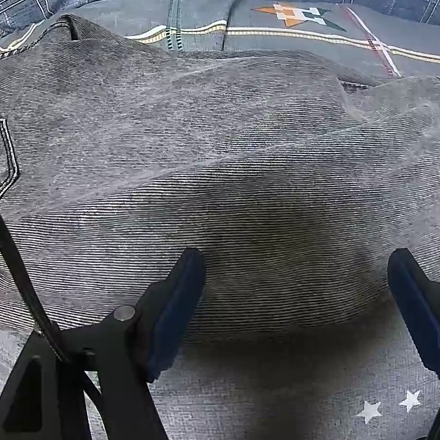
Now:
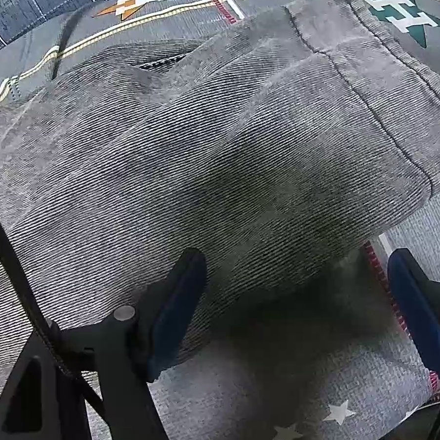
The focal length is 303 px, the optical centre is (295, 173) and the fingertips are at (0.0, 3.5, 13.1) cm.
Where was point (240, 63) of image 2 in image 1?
[415, 113]
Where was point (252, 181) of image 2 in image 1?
[410, 202]
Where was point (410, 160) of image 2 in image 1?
out of view
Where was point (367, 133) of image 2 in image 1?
out of view
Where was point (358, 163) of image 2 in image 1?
out of view
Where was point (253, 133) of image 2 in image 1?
[420, 168]
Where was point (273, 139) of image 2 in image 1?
[428, 177]
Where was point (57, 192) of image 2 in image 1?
[256, 153]
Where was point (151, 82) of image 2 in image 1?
[344, 97]
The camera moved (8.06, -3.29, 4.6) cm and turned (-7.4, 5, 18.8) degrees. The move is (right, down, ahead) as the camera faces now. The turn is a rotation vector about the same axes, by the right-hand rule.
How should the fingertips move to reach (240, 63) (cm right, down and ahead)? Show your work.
Match in image 1: (415, 113)
Lens distortion: too large to triangulate
Depth ~ 17.0 cm
Right of the camera ~ -3.3 cm
Down from the camera ~ -6.5 cm
Offset = (right, down, depth) - fingertips = (-3.3, -6.5, 17.0) - (0.0, 3.5, 13.1) = (-3.3, -10.0, 3.9) cm
Between the fingers? no
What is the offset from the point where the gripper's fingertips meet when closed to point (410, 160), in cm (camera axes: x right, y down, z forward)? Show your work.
Match in image 1: out of view, so can't triangulate
Depth ~ 15.9 cm
Right of the camera ~ 6.3 cm
Down from the camera ~ -0.7 cm
Offset = (right, down, depth) - fingertips = (6.3, -0.7, 15.9) - (0.0, 3.5, 13.1) = (6.3, -4.2, 2.8) cm
Between the fingers? no
